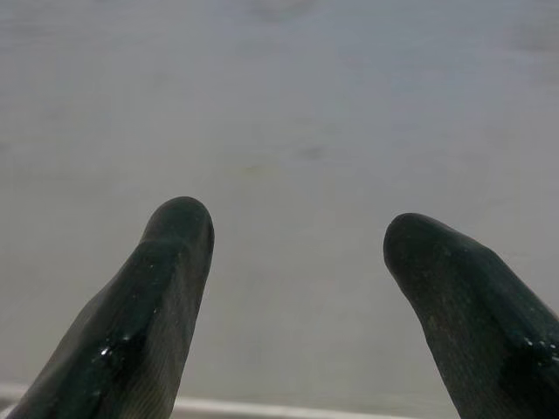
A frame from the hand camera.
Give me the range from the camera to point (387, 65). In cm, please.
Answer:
39.6 cm
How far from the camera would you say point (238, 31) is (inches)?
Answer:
15.3 in
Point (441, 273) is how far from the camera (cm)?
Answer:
7.7 cm
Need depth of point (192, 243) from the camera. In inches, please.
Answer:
3.1 in
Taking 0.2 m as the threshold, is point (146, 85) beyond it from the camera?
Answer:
Yes
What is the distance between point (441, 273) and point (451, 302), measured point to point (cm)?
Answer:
0.6 cm
